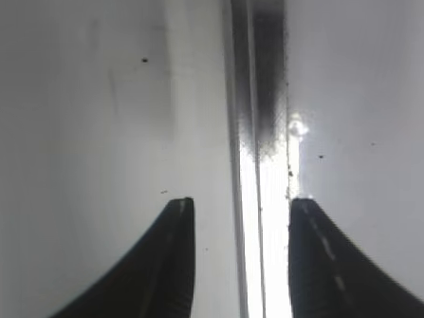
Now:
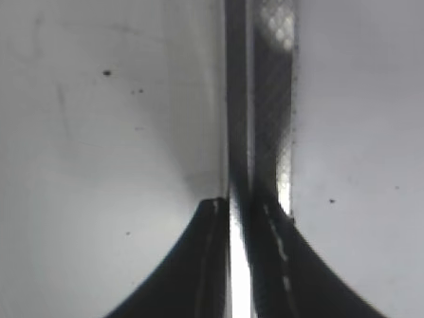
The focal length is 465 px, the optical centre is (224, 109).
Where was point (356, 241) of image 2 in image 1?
[342, 195]
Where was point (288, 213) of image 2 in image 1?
[287, 167]
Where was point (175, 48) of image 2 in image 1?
[195, 40]
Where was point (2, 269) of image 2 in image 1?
[61, 221]
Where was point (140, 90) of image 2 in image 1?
[169, 73]
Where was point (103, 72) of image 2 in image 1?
[142, 60]
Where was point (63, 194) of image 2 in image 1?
[110, 157]
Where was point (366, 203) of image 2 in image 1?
[349, 162]
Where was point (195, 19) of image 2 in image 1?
[210, 17]
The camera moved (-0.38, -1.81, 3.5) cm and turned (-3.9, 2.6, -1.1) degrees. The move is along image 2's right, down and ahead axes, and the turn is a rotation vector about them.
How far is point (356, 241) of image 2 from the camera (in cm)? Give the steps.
In image 1: (342, 195)
Lens distortion: small
Without the rotation = (342, 195) rotated by (3.9, -2.6, 1.1) degrees = (317, 164)
Disparity in y = 164 - 241 = -77 px
Pixels from centre = 164 - 109 = 55 px
Depth = (focal length * move down - pixels from centre * move ahead) / disparity = (465 * (-1.81) - 55 * 3.5) / (-77) = (-841.65 - 192.5) / (-77) = -1034.15 / (-77) = 13.4 cm
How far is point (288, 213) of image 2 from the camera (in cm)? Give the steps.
In image 1: (287, 167)
Lens distortion: small
Without the rotation = (287, 167) rotated by (3.9, -2.6, 1.1) degrees = (264, 136)
Disparity in y = 136 - 213 = -77 px
Pixels from centre = 136 - 109 = 27 px
Depth = (focal length * move down - pixels from centre * move ahead) / disparity = (465 * (-1.81) - 27 * 3.5) / (-77) = (-841.65 - 94.5) / (-77) = -936.15 / (-77) = 12.2 cm
